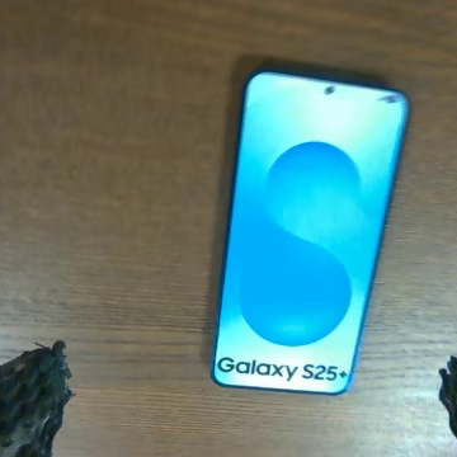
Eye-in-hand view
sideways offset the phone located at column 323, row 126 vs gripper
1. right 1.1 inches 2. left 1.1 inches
1. right 1.1 inches
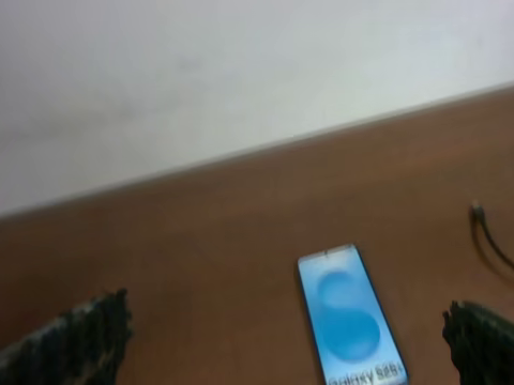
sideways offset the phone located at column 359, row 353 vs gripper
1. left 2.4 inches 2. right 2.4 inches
2. right 2.4 inches
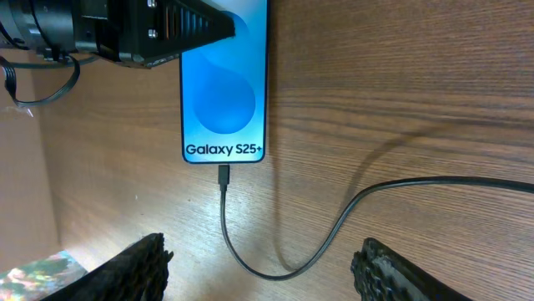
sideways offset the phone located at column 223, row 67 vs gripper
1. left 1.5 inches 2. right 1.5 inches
1. left 1.5 inches
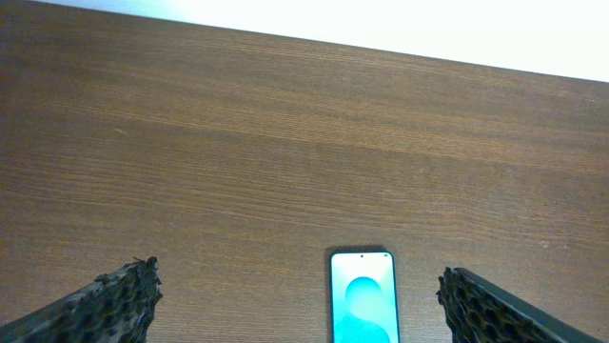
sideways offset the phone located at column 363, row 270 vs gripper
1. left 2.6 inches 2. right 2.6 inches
2. right 2.6 inches
